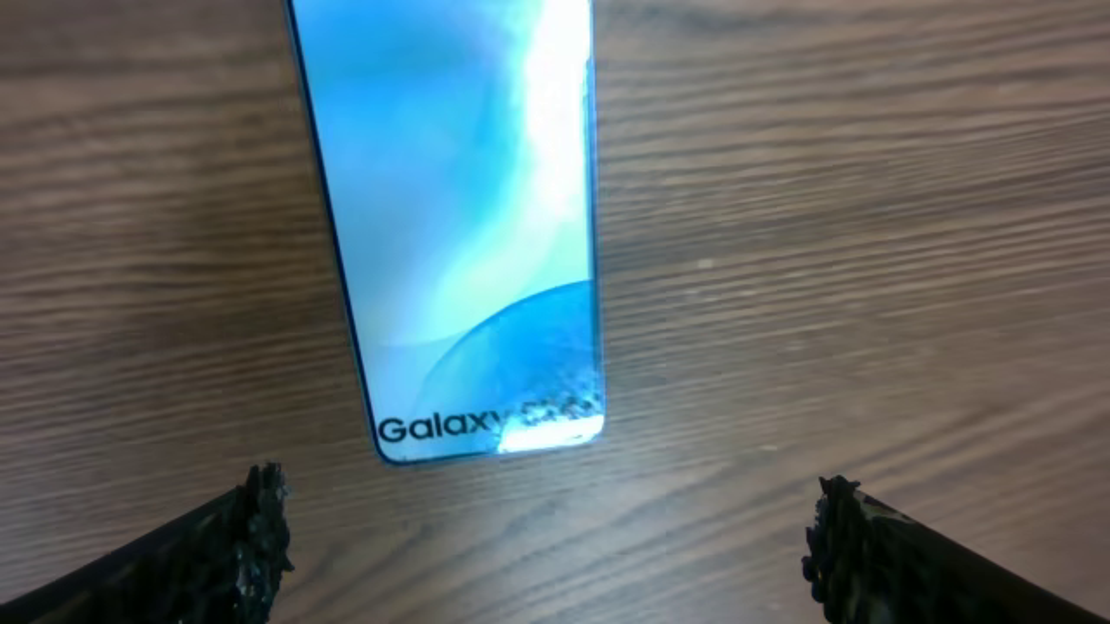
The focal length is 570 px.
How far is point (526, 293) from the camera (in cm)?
17.1
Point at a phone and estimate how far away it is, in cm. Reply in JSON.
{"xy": [448, 80], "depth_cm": 14.9}
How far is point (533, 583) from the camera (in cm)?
22.0
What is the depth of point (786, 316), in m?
0.20
